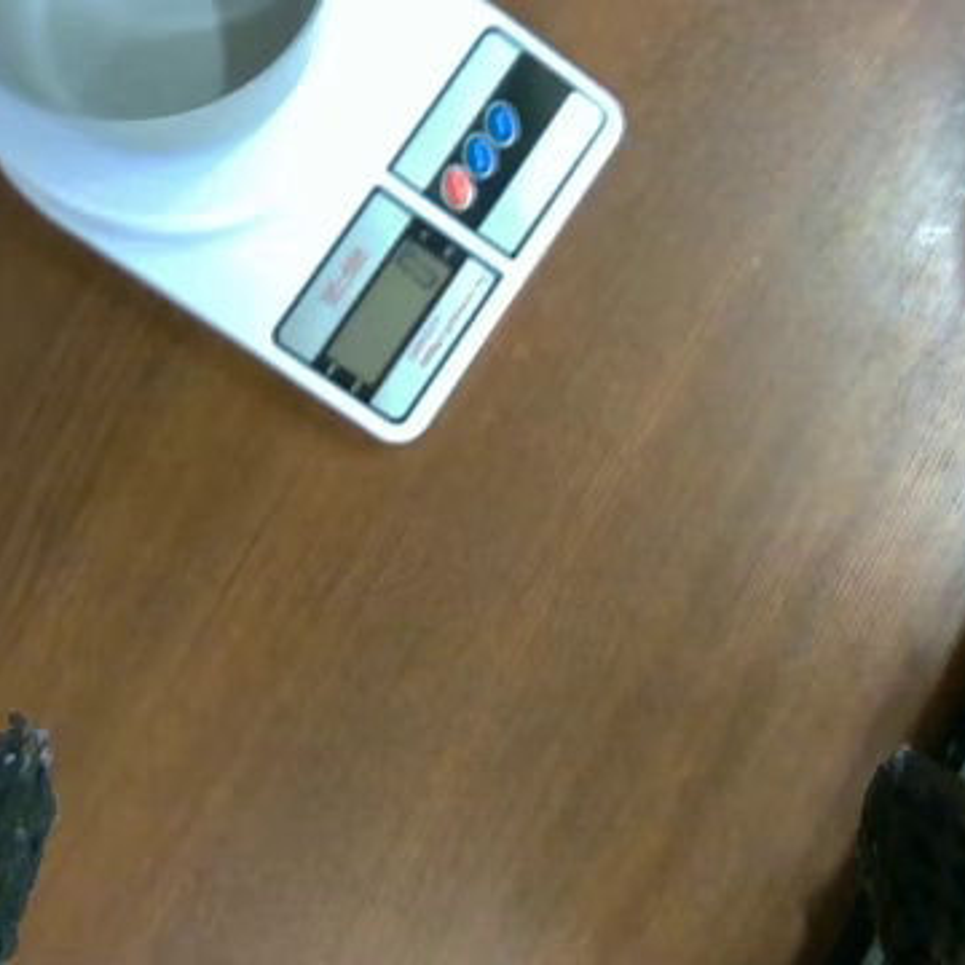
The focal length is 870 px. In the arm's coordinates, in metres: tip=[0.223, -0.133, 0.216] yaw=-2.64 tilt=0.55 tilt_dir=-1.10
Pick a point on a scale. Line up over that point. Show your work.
Scale: pixel (414, 269)
Going straight down, the gripper lands at: (456, 632)
Error right in the image ≈ -0.017 m
Error up in the image ≈ 0.130 m
Image right, in the arm's axes = (cos(yaw), sin(yaw)) = (cos(-2.64), sin(-2.64)) = (-0.877, -0.481)
Image up, in the arm's axes = (-sin(yaw), cos(yaw)) = (0.481, -0.877)
Move = error right × image right + error up × image up = -0.017 × (-0.877, -0.481) + 0.130 × (0.481, -0.877) = (0.077, -0.106) m
New position = tip + move = (0.223, -0.133) + (0.077, -0.106) = (0.300, -0.239) m
Length of the move = √(0.077² + (-0.106)²) = 0.131 m
Lined up to begin with (within 0.02 m)? 0.131 ≥ 0.02, so no
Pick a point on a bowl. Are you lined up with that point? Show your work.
Bowl: pixel (121, 54)
Going straight down, the gripper lands at: (456, 632)
Error right in the image ≈ -0.114 m
Error up in the image ≈ 0.194 m
Image right, in the arm's axes = (cos(yaw), sin(yaw)) = (cos(-2.64), sin(-2.64)) = (-0.877, -0.481)
Image up, in the arm's axes = (-sin(yaw), cos(yaw)) = (0.481, -0.877)
Move = error right × image right + error up × image up = -0.114 × (-0.877, -0.481) + 0.194 × (0.481, -0.877) = (0.193, -0.115) m
New position = tip + move = (0.223, -0.133) + (0.193, -0.115) = (0.416, -0.248) m
Length of the move = √(0.193² + (-0.115)²) = 0.225 m
Lined up (within 0.02 m)? 0.225 ≥ 0.02, so no
